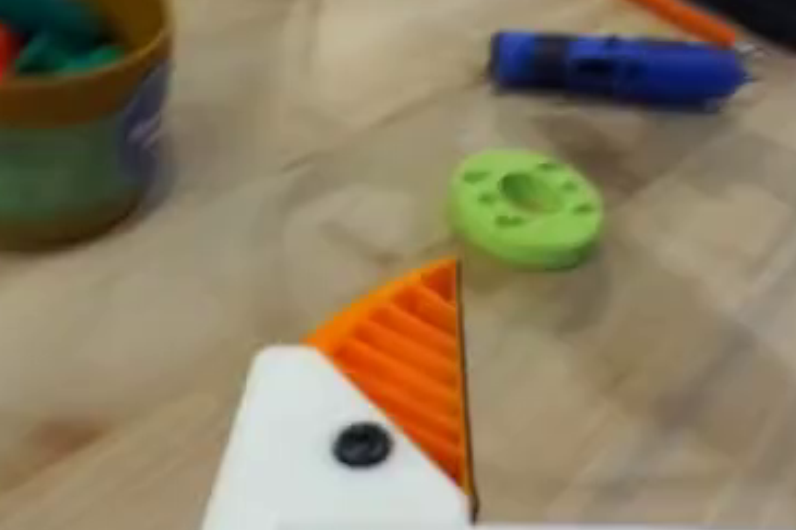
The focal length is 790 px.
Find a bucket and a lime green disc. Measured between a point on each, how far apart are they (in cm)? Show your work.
Bucket: pixel (16, 162), depth: about 31.6 cm
Lime green disc: pixel (524, 201), depth: about 46.8 cm
Gap in the image plane: about 21.3 cm
Depth gap = 46.8 - 31.6 = 15.2 cm
Straight-line distance = sqrt(gap in the image plane^2 + depth gap^2) = sqrt(21.3^2 + 15.2^2) = 26.2 cm
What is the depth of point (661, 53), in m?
0.59
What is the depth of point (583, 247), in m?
0.44
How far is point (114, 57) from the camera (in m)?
0.37
